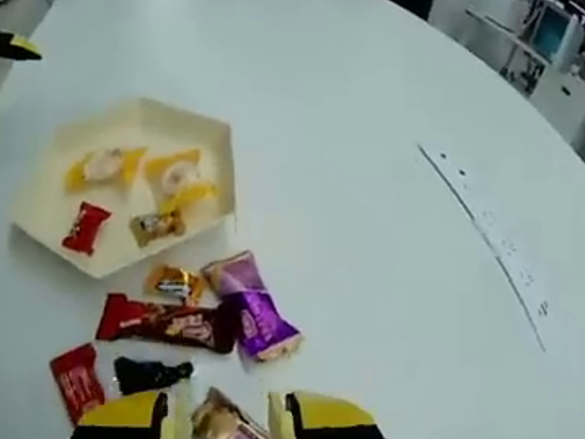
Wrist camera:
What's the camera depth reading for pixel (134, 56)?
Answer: 18.7 in, roughly.
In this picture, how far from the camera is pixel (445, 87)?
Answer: The depth is 24.2 in.
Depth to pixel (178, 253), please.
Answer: Looks like 10.3 in.
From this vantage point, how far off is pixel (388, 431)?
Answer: Estimated at 8.1 in.
